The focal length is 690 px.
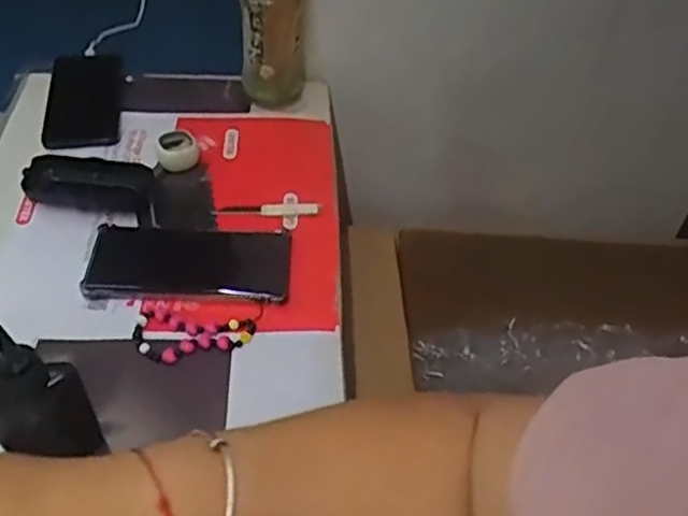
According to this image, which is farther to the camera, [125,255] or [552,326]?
[552,326]

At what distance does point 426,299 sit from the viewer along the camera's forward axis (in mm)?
895

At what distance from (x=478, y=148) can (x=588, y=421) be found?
1.803 ft

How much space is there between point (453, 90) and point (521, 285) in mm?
304

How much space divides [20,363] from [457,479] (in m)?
0.253

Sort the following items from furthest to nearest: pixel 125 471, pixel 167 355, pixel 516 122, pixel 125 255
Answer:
pixel 516 122 → pixel 125 255 → pixel 167 355 → pixel 125 471

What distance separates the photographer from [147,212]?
2.046 feet

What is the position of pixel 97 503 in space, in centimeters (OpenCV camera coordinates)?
(-10.5, 10.4, 29.2)

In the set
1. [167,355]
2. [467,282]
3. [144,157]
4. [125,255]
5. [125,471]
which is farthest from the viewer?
[467,282]

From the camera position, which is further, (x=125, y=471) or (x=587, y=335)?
(x=587, y=335)

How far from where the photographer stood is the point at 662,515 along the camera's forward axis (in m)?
0.268

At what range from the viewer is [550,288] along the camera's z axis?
2.890 feet

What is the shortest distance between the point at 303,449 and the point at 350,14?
428mm

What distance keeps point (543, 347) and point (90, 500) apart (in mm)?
735

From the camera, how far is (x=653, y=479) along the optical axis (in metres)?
0.280

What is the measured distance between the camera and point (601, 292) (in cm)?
88.9

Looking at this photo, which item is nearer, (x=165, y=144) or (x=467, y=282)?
(x=165, y=144)

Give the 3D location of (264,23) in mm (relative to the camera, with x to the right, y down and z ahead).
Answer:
(-77, -228, 669)

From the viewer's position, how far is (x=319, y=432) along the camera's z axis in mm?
363

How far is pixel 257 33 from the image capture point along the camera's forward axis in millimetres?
686

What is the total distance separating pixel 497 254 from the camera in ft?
2.706

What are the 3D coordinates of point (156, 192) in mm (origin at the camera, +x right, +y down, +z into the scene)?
(-173, -60, 634)

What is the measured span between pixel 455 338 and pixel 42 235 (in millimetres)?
558
